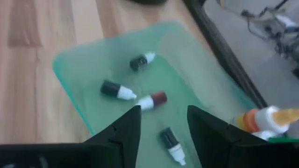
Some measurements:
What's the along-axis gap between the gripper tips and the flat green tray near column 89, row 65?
5.1 inches
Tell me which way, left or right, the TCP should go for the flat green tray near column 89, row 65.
Left
